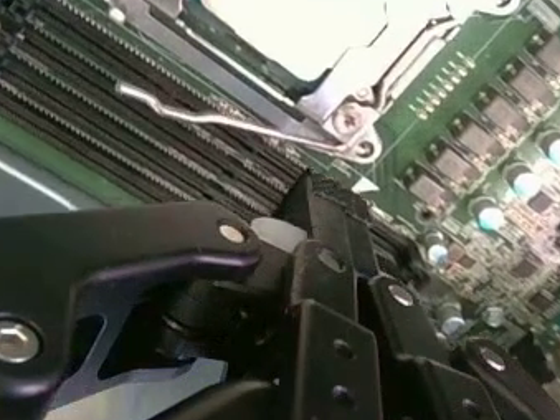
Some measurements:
Can you tell how far pixel 301,63 is from the camera? (Unit: centimeters)
Approx. 18.0 centimeters
Can you tell how far pixel 260,255 is from the camera? (Unit: centimeters)
Approx. 11.6 centimeters
Can you tell how far pixel 61,207 is from the camera? (Unit: centimeters)
Approx. 19.8 centimeters
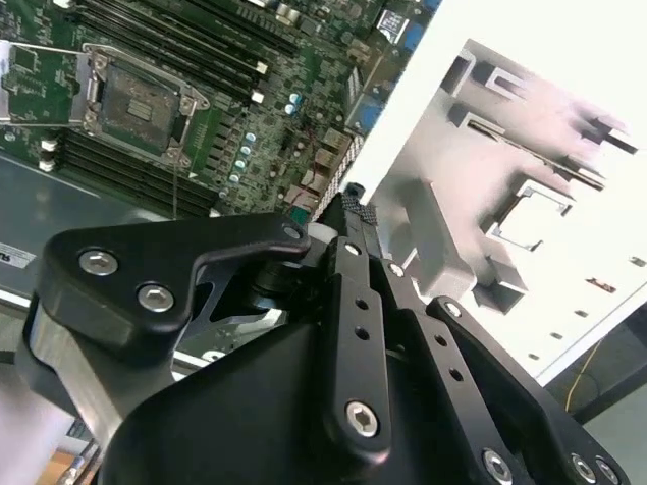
Can you tell how far pixel 373,146 is from the camera? (Unit: centimeters)
Approx. 18.6 centimeters
Can you tell how far pixel 184,52 is from the camera? (Unit: centimeters)
Approx. 30.6 centimeters
Can you tell how far pixel 511,325 is from the camera? (Unit: centimeters)
Approx. 46.8 centimeters
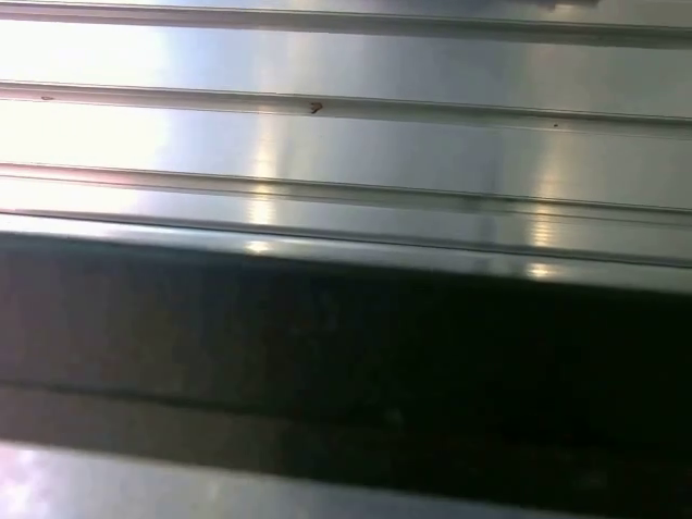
Can you tell how far pixel 497,35 is from the camera? (Unit: centimeters)
Approx. 19.9 centimeters
Can you tell how far pixel 640,212 is from the camera? (Unit: centimeters)
Approx. 19.3 centimeters
Can you tell how far pixel 614,114 is from the camera? (Unit: centimeters)
Approx. 19.4 centimeters
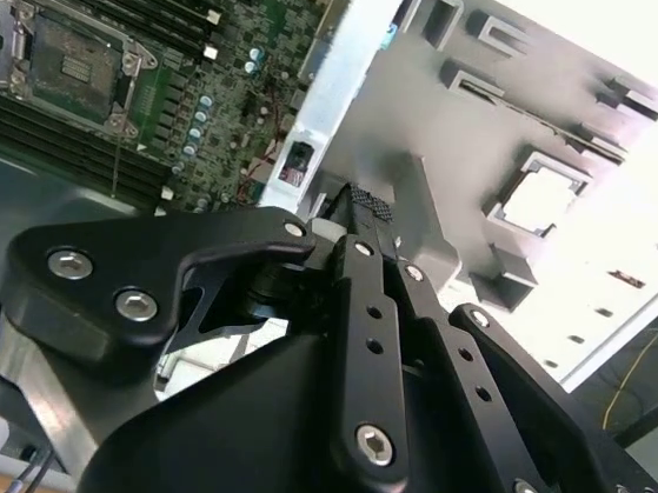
Can you tell how far pixel 386,341 is from the camera? (Unit: centimeters)
Approx. 8.9 centimeters
Can you tell how far pixel 555,87 is from the camera? (Unit: centimeters)
Approx. 33.1 centimeters
Can you tell how far pixel 645,487 is from the camera? (Unit: centimeters)
Approx. 8.7 centimeters
